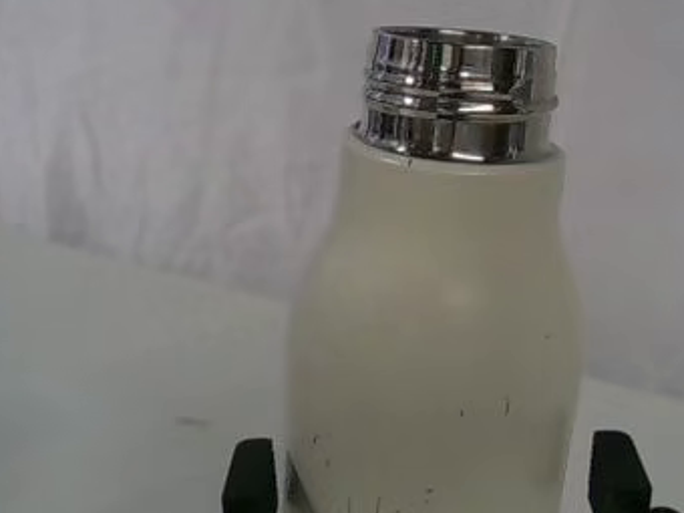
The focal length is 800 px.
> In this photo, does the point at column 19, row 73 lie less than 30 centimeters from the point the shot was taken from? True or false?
False
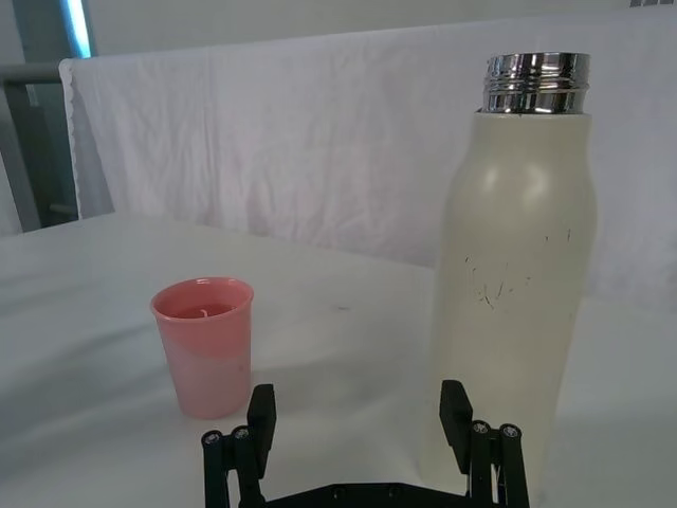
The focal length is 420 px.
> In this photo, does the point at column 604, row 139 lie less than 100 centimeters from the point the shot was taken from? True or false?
True
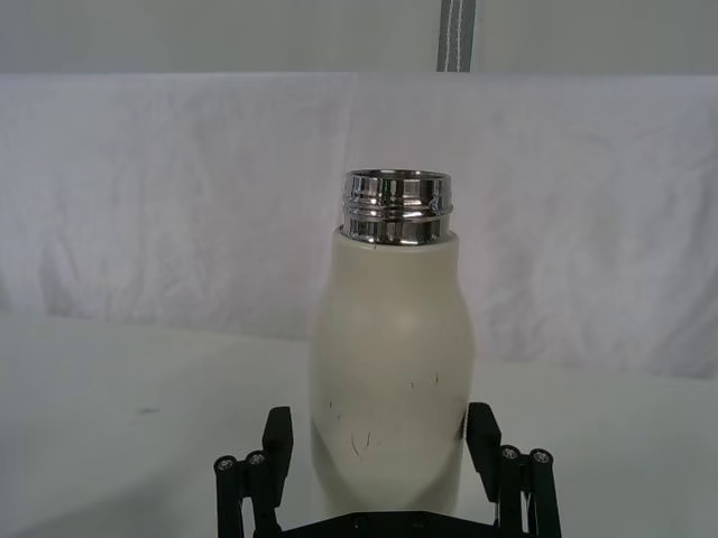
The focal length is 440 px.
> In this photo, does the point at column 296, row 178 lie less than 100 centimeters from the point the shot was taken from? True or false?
True
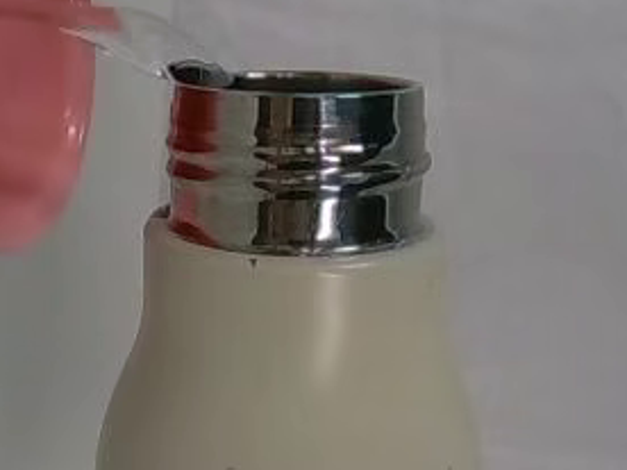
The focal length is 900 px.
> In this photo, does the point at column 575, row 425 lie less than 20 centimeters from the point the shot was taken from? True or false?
False
